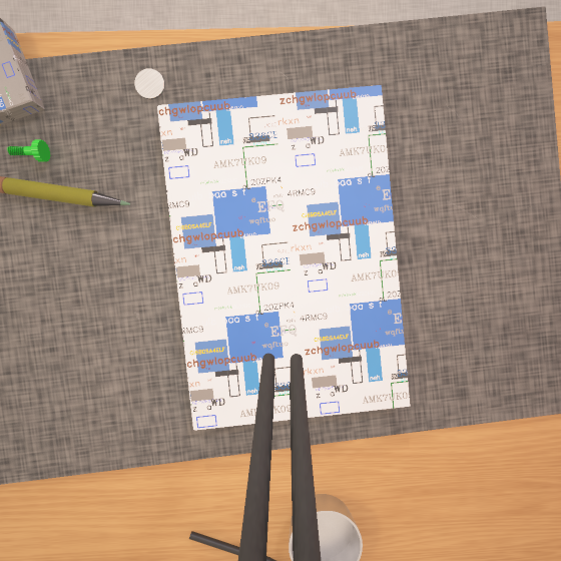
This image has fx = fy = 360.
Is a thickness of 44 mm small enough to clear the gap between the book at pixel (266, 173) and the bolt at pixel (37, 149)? yes
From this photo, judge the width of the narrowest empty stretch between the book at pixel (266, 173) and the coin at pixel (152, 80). about 14 mm
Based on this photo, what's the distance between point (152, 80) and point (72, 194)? about 98 mm
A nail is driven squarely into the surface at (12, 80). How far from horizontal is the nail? about 90°
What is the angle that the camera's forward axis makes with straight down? about 2°
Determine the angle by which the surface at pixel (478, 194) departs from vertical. about 90°
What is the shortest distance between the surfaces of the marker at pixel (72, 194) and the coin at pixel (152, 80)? about 74 mm
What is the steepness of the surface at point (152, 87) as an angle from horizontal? about 0°
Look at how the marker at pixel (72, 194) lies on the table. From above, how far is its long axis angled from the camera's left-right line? about 8°
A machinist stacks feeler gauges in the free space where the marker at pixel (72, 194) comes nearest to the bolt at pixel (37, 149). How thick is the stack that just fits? about 14 mm
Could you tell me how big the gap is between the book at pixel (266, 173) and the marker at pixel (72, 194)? about 29 mm
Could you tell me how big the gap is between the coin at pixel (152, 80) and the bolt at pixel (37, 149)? about 72 mm
